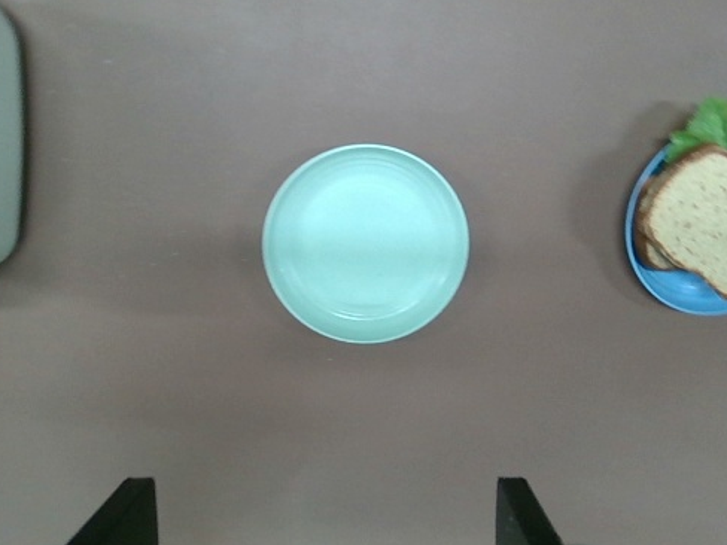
- distance from camera to the surface at (516, 504) (millimetres): 133
- deeper of the surface at (523, 219) and the surface at (578, 523): surface at (578, 523)
- depth to the surface at (178, 401) (millimetres): 623
- depth of the surface at (149, 11) (millimetres): 523
- the surface at (490, 166) depth (from camera) (millimetres): 573
